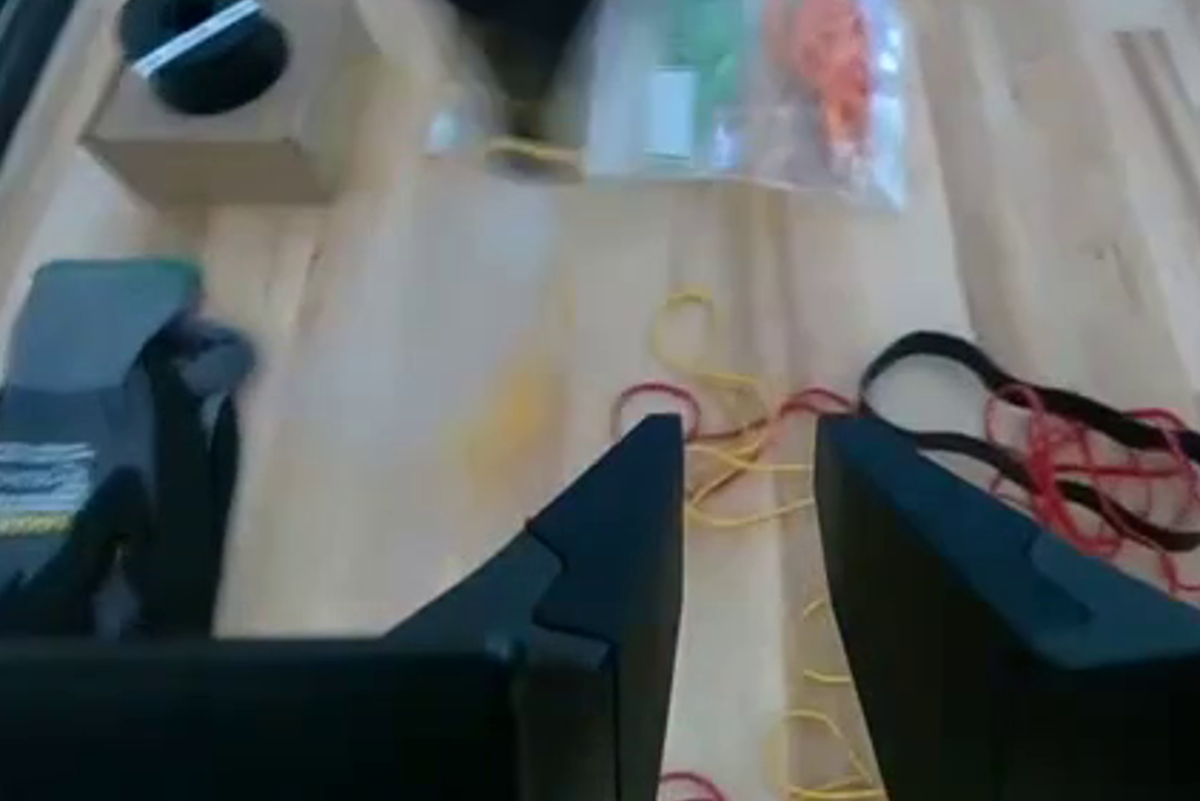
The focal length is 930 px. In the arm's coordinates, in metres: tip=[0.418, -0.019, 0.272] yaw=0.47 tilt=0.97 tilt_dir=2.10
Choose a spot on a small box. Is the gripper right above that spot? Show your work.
Small box: pixel (263, 152)
Where the gripper would land: (765, 785)
Gap right in the image ≈ -0.220 m
Gap up in the image ≈ 0.258 m
Image right, in the arm's axes = (cos(yaw), sin(yaw)) = (cos(0.47), sin(0.47)) = (0.892, 0.453)
Image up, in the arm's axes = (-sin(yaw), cos(yaw)) = (-0.453, 0.892)
Move = gap right * image right + gap up * image up = -0.220 * (0.892, 0.453) + 0.258 * (-0.453, 0.892) = (-0.313, 0.130) m
New position = tip + move = (0.418, -0.019) + (-0.313, 0.130) = (0.105, 0.111) m
Distance to move = sqrt((-0.313)^2 + 0.130^2) = 0.339 m
Lined up (within 0.02 m)? 0.339 >= 0.02, so no
